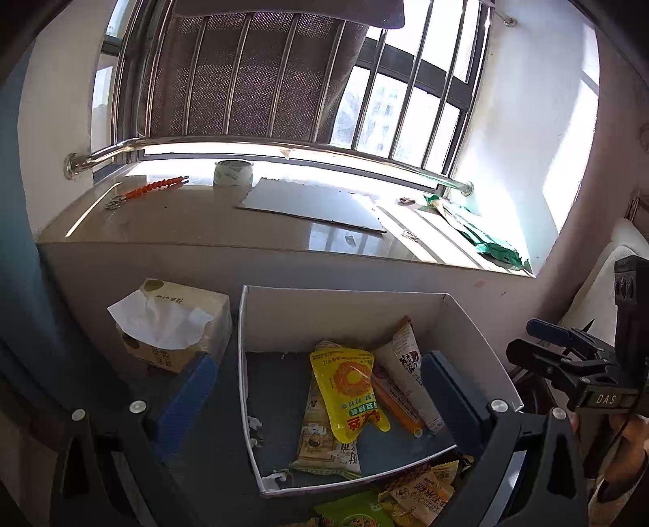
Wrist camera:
Is the tissue box located at (x=175, y=324) nearer the camera than the white box located at (x=345, y=308) is?
=> yes
Estimate the true distance between the tissue box located at (x=175, y=324) and the white box located at (x=345, y=308). No need to be exact.
=> 8 inches
At what distance from the camera does the point at (x=375, y=234) appear? No need to be exact.
=> 17 inches
